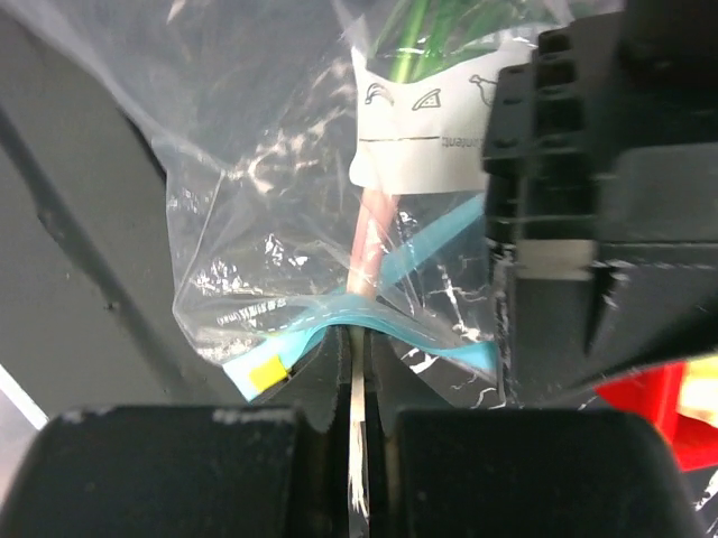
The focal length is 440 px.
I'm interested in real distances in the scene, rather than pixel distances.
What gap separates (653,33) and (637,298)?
49 millimetres

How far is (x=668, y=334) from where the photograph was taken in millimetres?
95

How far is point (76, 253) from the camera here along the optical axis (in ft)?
0.724

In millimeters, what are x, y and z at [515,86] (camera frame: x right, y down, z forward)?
(30, -37, 87)

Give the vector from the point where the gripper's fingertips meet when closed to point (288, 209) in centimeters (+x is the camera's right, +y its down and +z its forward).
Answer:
(-4.1, -5.6, 10.1)

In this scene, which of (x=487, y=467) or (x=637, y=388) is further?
(x=637, y=388)

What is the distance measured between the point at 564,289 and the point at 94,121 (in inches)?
8.73

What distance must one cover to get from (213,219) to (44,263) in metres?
0.085

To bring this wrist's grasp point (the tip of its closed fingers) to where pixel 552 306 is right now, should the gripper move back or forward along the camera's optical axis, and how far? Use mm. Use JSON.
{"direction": "back", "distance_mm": 51}

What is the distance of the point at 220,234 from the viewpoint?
23.6cm

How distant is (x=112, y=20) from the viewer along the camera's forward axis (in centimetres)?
20.3

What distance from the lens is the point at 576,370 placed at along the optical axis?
113 millimetres

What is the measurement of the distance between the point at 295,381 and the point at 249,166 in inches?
6.96

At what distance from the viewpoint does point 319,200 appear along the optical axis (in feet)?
0.829

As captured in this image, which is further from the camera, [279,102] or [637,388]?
[637,388]

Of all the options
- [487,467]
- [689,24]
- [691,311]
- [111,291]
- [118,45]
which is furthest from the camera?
[111,291]

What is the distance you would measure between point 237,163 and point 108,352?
0.124 m

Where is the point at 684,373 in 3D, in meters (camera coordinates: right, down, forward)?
(0.176, 0.055, 0.237)

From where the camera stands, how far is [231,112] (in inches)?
8.90

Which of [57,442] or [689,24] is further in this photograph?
[689,24]

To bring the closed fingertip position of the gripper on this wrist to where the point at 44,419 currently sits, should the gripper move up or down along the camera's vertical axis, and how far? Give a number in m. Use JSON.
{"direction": "down", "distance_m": 0.061}

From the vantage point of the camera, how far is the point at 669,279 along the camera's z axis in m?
0.083

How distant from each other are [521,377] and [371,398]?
0.058 meters

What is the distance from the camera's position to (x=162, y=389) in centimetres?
24.9

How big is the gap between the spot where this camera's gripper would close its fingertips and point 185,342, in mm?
138

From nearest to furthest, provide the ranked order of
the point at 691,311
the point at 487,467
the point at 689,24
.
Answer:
the point at 487,467
the point at 689,24
the point at 691,311

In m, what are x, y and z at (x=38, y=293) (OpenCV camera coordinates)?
(-0.165, 0.010, 0.221)
